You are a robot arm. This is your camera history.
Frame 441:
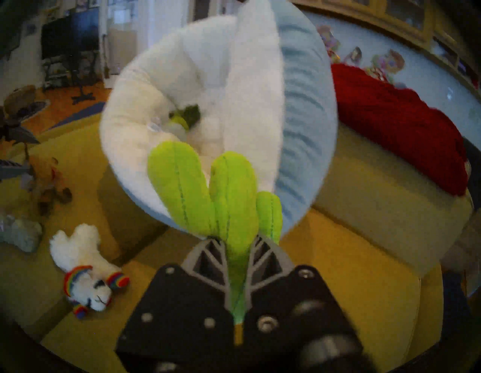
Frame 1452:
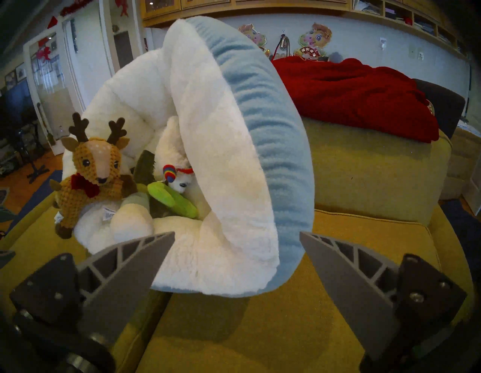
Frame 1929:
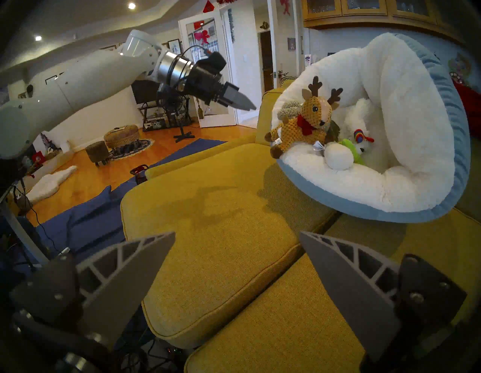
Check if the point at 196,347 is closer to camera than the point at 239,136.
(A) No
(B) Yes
(B)
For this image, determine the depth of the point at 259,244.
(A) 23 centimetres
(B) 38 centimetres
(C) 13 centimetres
(B)
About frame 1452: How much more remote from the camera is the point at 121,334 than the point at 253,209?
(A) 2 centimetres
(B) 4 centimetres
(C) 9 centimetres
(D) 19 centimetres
(C)
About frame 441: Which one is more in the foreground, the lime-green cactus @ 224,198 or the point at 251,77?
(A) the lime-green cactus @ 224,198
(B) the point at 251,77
(A)
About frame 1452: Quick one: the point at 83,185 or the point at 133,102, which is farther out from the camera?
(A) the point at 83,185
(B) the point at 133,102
(B)
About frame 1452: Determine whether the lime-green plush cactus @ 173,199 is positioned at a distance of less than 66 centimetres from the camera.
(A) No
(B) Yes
(B)
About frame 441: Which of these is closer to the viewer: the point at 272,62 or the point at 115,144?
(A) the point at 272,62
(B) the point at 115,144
(A)
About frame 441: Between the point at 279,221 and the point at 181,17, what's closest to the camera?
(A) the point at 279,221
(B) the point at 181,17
(A)
